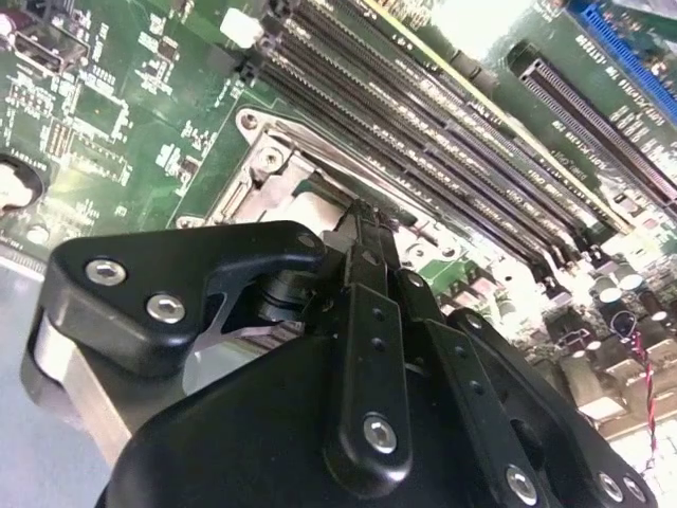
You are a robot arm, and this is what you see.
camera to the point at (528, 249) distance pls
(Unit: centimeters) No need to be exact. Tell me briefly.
17 cm.
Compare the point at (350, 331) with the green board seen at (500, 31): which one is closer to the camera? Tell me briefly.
The point at (350, 331).
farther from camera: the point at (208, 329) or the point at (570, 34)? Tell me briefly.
The point at (570, 34) is further away.
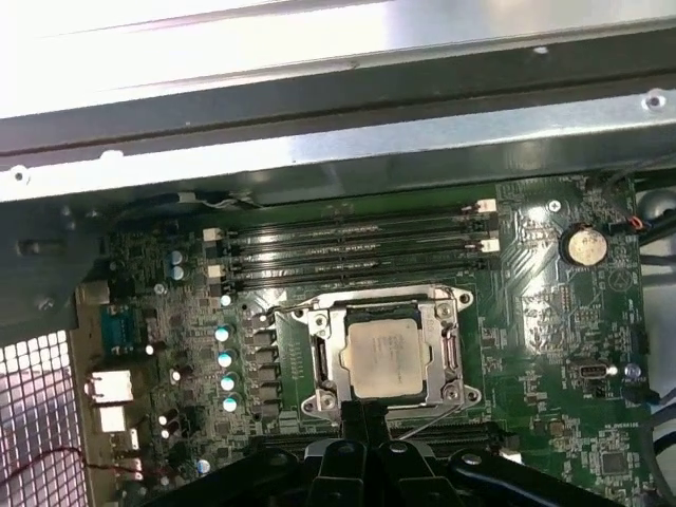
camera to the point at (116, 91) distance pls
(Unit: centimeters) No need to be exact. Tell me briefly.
27 cm.
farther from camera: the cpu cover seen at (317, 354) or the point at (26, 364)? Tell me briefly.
The cpu cover seen at (317, 354) is further away.
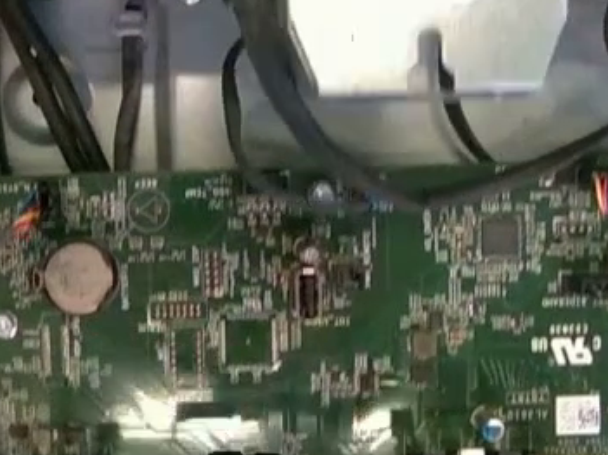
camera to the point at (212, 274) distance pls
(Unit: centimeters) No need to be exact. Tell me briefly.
20 cm.
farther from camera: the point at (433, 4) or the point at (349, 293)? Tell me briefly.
The point at (349, 293) is further away.
